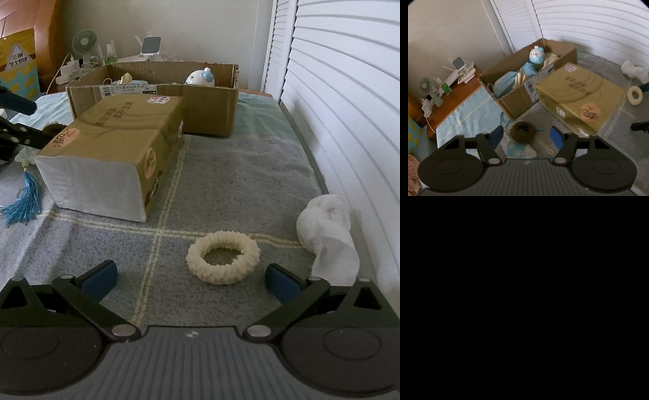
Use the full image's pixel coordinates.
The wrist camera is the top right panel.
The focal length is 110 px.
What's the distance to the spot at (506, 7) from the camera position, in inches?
20.0 inches

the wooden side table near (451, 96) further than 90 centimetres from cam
nope

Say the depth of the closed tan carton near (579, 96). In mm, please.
148 millimetres

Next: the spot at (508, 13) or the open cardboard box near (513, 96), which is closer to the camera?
the open cardboard box near (513, 96)

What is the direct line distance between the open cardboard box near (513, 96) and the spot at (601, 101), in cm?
14.2 centimetres

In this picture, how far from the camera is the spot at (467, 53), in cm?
70.8 centimetres

